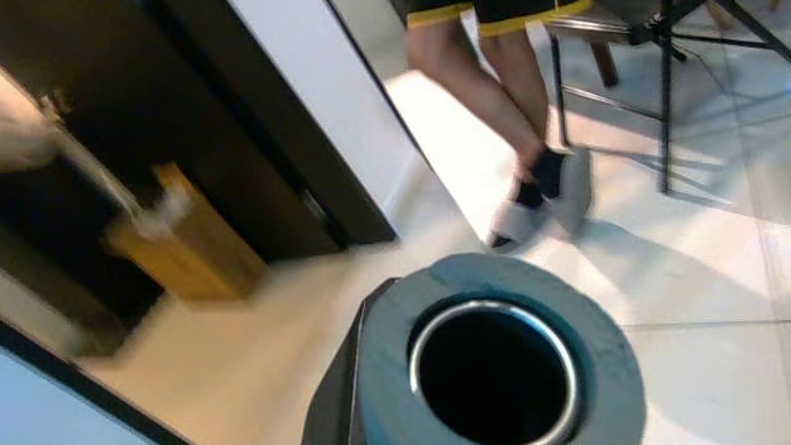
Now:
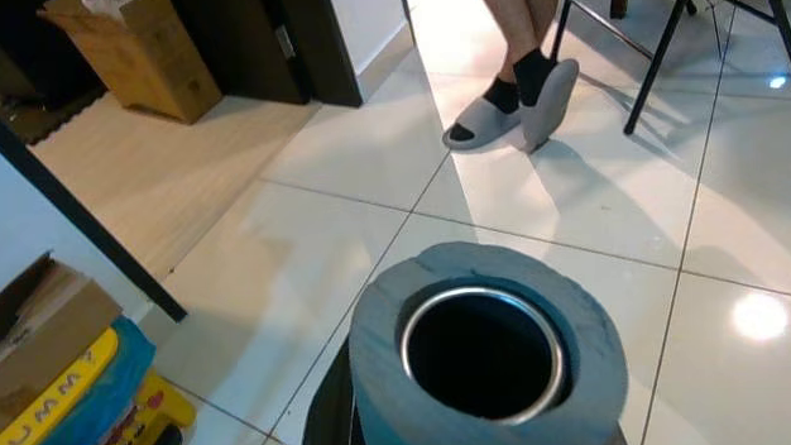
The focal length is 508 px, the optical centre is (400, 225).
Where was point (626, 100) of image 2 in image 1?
[651, 160]
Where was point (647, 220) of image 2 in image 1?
[720, 276]
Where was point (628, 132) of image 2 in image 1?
[666, 190]
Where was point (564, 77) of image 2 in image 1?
[576, 165]
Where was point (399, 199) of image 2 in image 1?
hidden
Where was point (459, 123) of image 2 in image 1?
[493, 230]
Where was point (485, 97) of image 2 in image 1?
[509, 200]
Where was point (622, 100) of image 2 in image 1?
[647, 161]
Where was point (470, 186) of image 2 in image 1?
hidden
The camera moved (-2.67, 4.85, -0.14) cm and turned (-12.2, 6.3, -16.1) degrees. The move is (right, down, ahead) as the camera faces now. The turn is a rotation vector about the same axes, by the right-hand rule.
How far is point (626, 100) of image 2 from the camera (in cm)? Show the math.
Same point in image 1: (651, 160)
Lens distortion: small
With the camera's turn undone = (651, 160) rotated by (12.2, -6.3, 16.1) degrees = (616, 118)
Parallax in y = 118 − 100 = 18 px
Pixels from centre = 118 − 225 = -107 px
Depth = (focal length × move down − pixels from centre × move ahead) / parallax = (508 × 4.85 − (-107) × (-0.14)) / 18 = (2463.8 − 14.98) / 18 = 2448.82 / 18 = 136.0 cm
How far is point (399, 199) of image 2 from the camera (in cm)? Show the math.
Same point in image 1: hidden, so can't triangulate
Depth by eye ≈ 127.8 cm
